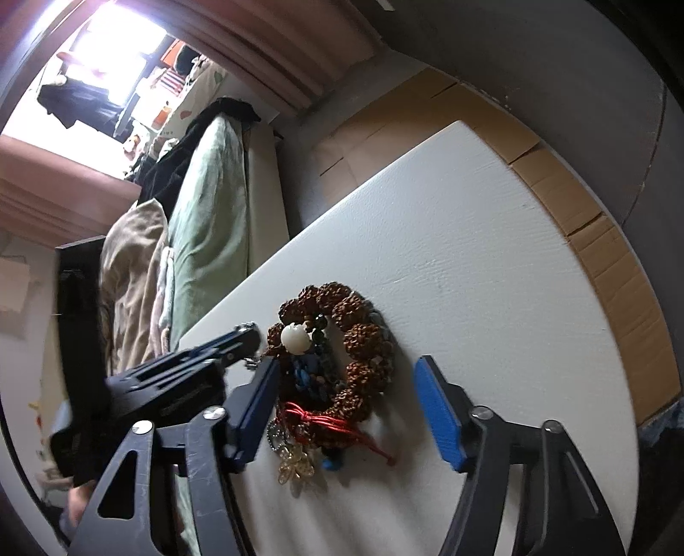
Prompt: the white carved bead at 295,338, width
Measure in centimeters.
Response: 1.7

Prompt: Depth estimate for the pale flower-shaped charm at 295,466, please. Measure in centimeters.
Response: 15.6

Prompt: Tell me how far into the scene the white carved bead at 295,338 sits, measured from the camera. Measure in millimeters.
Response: 151

